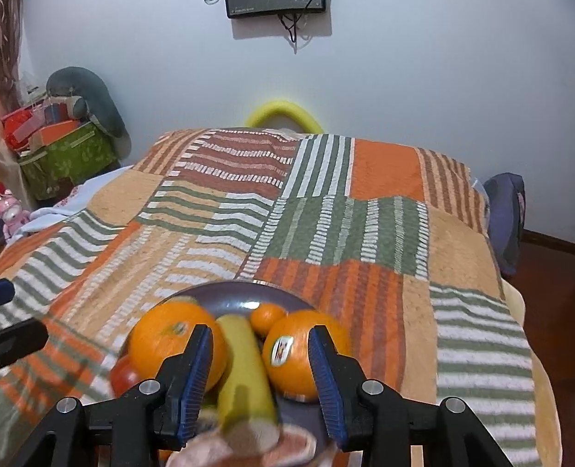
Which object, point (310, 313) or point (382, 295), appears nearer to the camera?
point (310, 313)

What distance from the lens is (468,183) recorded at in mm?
429

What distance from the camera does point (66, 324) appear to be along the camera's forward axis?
0.760 ft

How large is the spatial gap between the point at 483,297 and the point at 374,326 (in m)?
0.157

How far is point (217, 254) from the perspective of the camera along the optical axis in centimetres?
32.5

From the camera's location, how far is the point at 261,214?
1.299 feet

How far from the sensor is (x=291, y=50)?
1.025 m

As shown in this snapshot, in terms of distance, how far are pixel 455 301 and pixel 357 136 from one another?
106.7cm

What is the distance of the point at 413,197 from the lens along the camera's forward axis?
37.5 centimetres

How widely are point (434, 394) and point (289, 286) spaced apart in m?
0.183

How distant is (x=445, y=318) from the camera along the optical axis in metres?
0.248

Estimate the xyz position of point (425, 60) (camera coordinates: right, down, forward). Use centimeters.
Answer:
(58.2, -72.4, 91.7)

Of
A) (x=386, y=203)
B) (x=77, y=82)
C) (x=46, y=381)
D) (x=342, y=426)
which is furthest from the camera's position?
(x=77, y=82)

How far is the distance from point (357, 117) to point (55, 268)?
47.13 inches

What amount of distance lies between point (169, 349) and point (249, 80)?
125.3 centimetres

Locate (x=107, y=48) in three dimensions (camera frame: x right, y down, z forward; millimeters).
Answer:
(-916, -1046, 1062)

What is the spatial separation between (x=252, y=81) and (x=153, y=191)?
937 mm

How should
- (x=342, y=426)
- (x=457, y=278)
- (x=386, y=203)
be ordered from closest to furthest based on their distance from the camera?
(x=342, y=426), (x=457, y=278), (x=386, y=203)

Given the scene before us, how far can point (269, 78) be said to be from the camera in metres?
1.120

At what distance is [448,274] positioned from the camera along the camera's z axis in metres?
0.305

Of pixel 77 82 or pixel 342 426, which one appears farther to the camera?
pixel 77 82

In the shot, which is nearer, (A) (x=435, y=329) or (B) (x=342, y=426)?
(B) (x=342, y=426)

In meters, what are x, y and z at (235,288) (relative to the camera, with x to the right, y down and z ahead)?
(-0.049, 0.053, 0.267)
